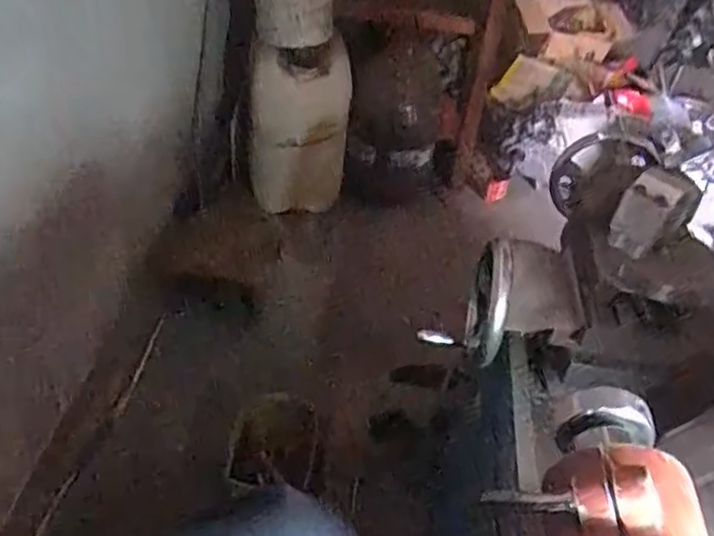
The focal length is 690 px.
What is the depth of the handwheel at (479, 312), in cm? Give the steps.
Edges: (508, 240), (425, 343)
Physical size ≈ 14.2 cm
Size in pixels = √((508 - 425)² + (343 - 240)²) = 132 px
Depth = focal length · physical size / size in pixels = 690 · 14.2 / 132 = 74.2 cm
